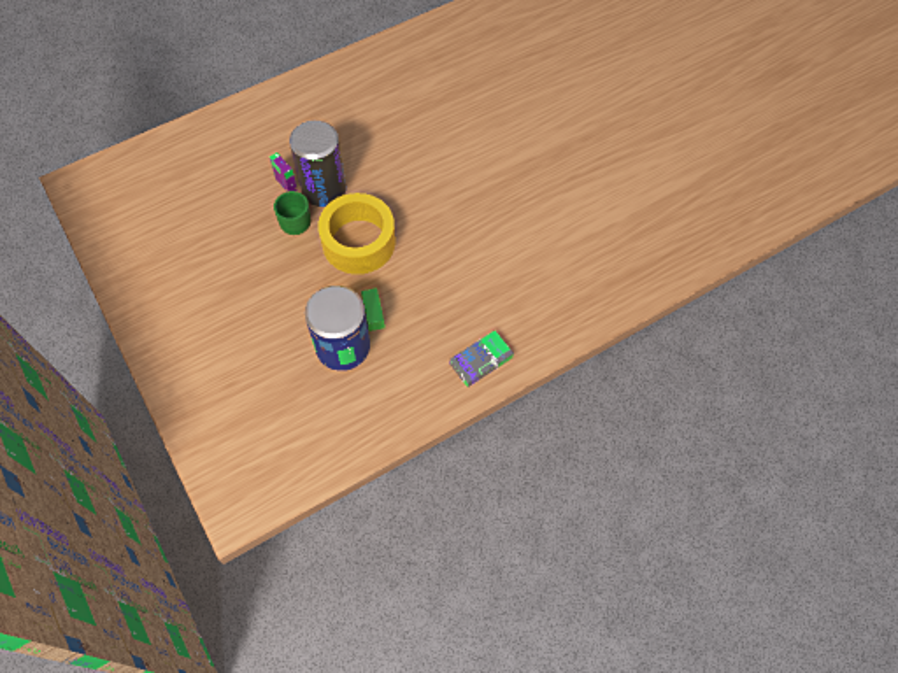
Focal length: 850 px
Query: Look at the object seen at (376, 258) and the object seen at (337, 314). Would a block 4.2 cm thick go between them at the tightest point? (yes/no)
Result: Yes
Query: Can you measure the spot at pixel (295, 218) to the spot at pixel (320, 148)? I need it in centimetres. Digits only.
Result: 10.8
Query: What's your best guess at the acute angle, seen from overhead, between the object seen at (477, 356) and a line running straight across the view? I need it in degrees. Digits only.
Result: 35
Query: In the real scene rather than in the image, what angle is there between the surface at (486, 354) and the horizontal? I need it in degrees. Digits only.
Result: 1
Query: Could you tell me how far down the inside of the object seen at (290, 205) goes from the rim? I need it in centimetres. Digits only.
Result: 3.5
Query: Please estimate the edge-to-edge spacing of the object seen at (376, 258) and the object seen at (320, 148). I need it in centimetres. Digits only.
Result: 2.1
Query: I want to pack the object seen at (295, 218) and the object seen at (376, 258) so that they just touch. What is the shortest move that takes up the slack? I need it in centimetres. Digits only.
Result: 2.4
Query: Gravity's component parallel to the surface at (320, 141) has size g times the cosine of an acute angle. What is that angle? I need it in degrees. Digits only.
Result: 89
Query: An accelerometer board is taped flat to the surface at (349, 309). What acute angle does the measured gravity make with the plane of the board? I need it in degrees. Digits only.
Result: 89
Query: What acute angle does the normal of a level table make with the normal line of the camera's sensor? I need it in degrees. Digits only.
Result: 26
